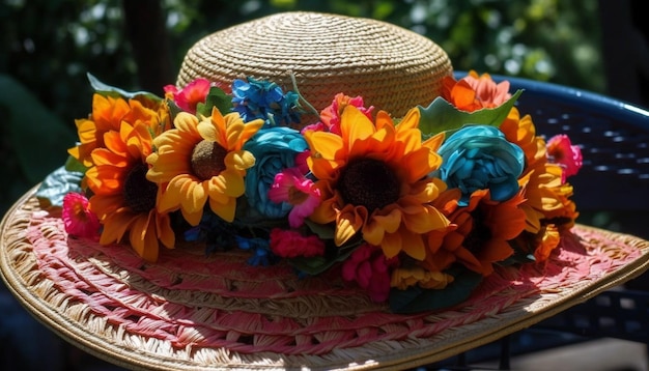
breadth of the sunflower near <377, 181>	97 mm
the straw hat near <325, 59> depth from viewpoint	947 mm
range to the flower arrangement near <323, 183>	884 mm
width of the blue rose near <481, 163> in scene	52 mm
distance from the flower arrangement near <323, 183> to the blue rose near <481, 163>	97 mm
